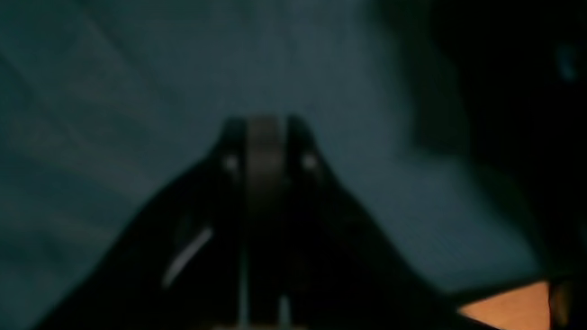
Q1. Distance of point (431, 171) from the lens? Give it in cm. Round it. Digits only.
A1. 23

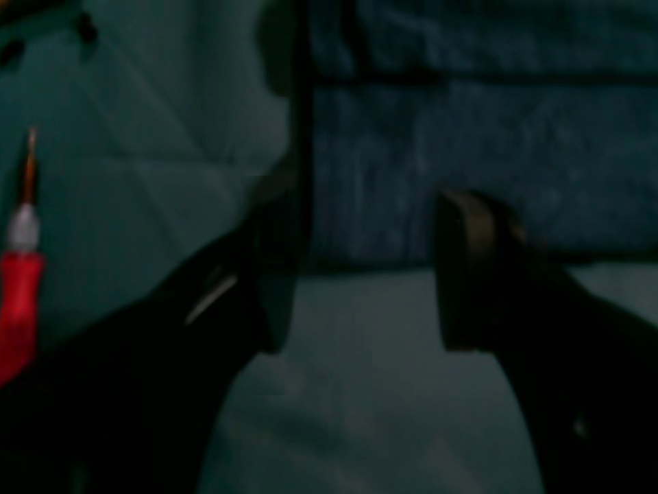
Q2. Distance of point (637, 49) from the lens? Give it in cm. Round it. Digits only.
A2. 20

